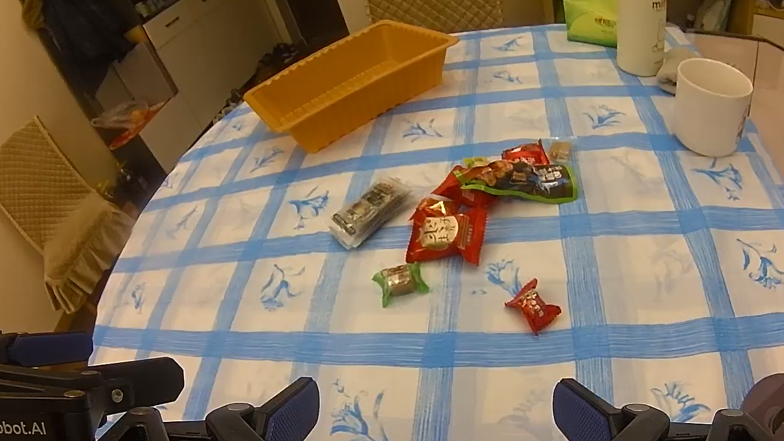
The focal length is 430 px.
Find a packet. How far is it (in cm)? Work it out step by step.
Pixel: (361, 218)
Opposite edges: (335, 238), (402, 183)
Apparent size = √((402 − 335)² + (238 − 183)²) = 87 px
Physical size ≈ 8.5 cm
Distance from the camera = focal length × physical size / apparent size = 430 × 8.5 / 87 = 42.0 cm
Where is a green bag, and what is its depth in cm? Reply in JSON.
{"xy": [589, 6], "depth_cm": 53.1}
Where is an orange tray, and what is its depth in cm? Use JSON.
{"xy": [384, 74], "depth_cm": 49.0}
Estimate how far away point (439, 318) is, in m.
0.341
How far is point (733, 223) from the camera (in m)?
0.327
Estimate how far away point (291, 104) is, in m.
0.620
